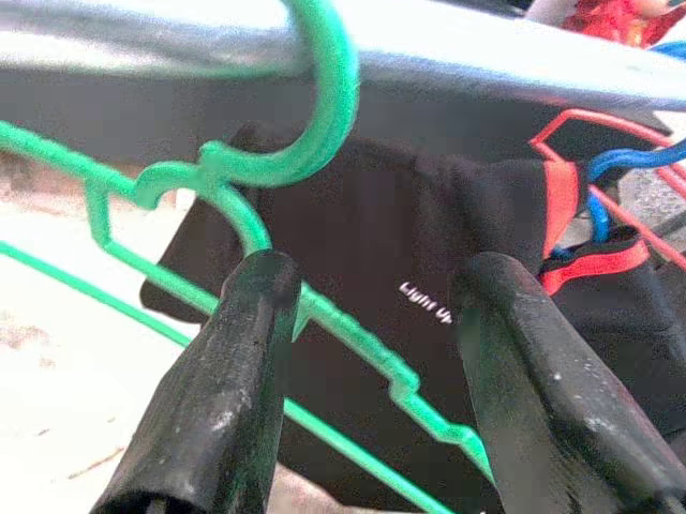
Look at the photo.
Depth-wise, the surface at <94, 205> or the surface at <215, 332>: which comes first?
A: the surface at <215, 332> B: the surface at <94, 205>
A

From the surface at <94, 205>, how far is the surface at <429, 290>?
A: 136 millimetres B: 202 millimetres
B

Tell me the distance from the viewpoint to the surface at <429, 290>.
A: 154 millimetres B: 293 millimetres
B

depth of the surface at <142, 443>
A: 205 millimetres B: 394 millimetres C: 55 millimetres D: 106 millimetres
C

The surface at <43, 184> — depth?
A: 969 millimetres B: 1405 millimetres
A

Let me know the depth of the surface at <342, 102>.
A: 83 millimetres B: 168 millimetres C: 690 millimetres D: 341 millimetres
A

